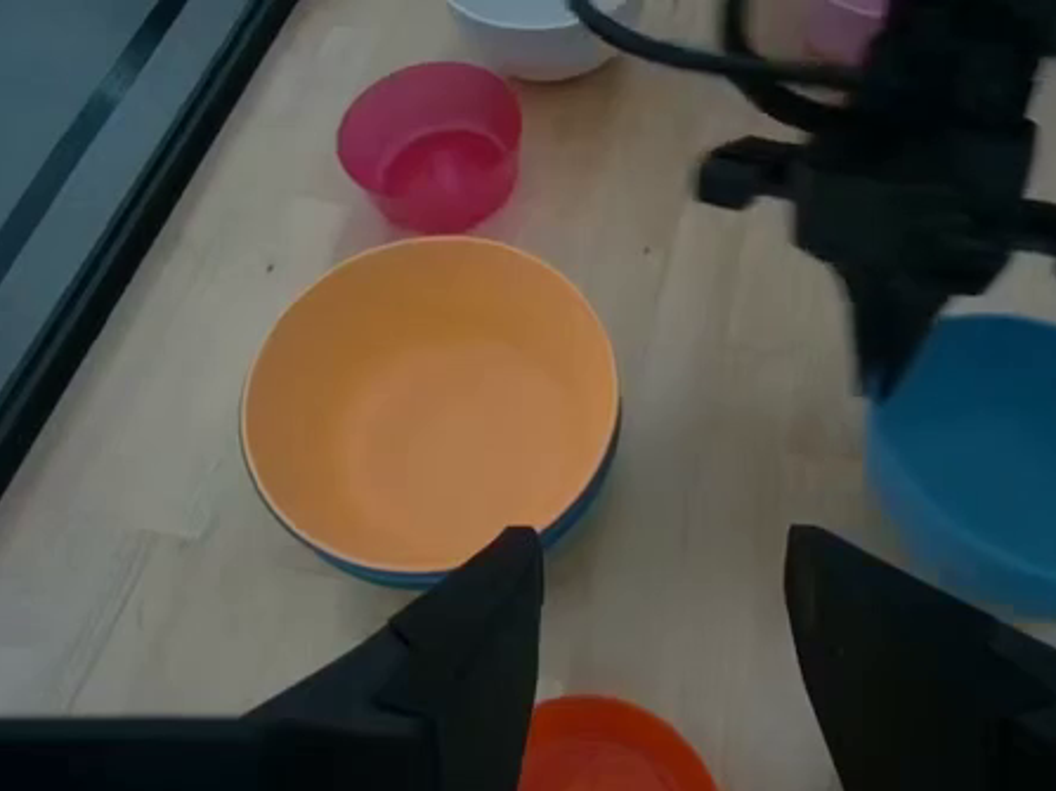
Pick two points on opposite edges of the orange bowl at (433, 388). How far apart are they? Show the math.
True size ≈ 16.8 cm
Edge pixels: (250, 471), (606, 332)
Apparent size = √((606 - 250)² + (471 - 332)²) = 382 px
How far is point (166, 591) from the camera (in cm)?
40.2
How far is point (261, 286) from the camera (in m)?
0.483
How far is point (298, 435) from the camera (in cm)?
36.3
